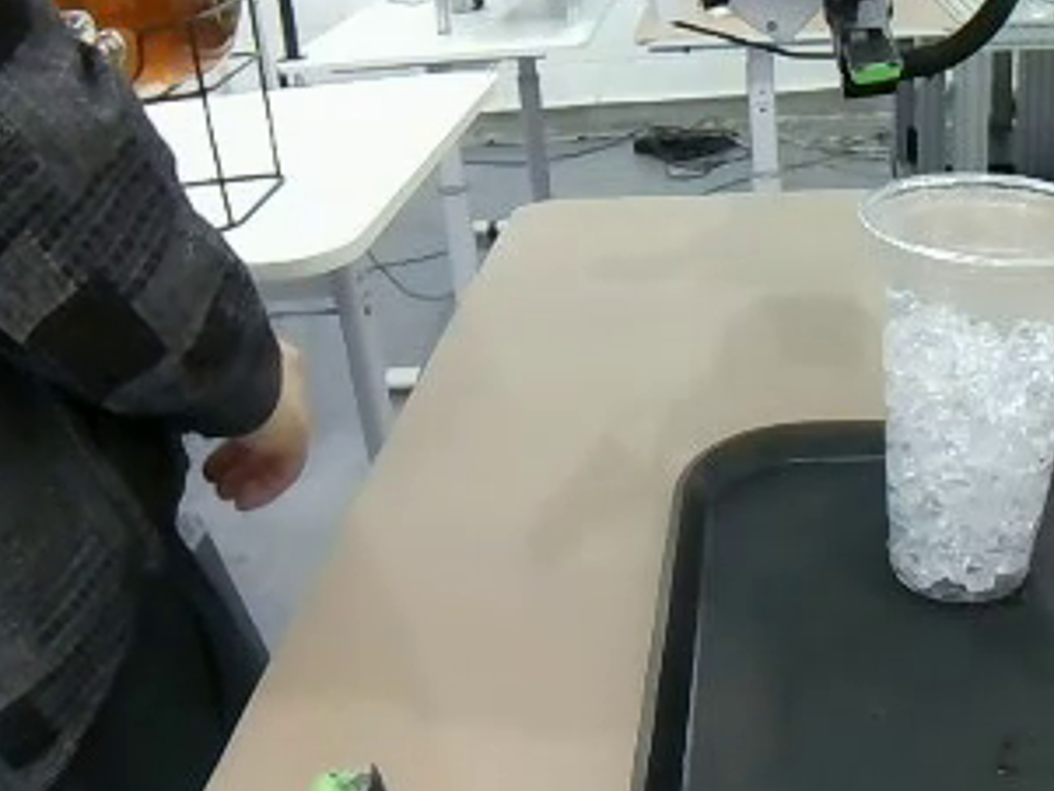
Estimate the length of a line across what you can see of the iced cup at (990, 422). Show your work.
Real size ~ 15.8 cm
Endpoints: (990, 180), (990, 600)
Size in pixels = 600 - 180 = 420 px
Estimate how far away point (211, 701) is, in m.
0.58
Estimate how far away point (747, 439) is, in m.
0.57
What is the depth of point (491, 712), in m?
0.44
